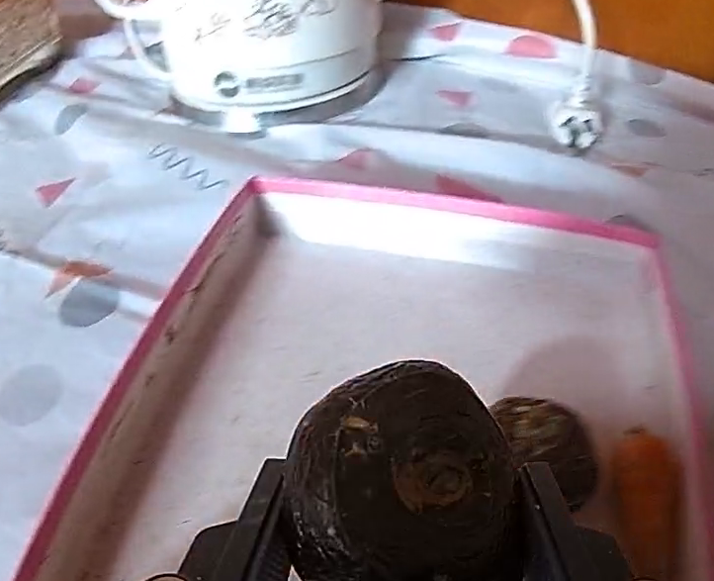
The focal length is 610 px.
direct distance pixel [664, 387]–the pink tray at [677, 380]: 0.6 in.
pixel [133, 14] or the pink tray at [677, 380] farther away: Pixel [133, 14].
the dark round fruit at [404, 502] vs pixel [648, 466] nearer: The dark round fruit at [404, 502].
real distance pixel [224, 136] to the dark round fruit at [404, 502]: 12.6 in.
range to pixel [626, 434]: 8.0 in.
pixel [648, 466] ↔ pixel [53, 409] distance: 8.6 in.
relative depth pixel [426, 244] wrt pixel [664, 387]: 2.7 in.
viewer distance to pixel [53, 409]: 8.6 in.
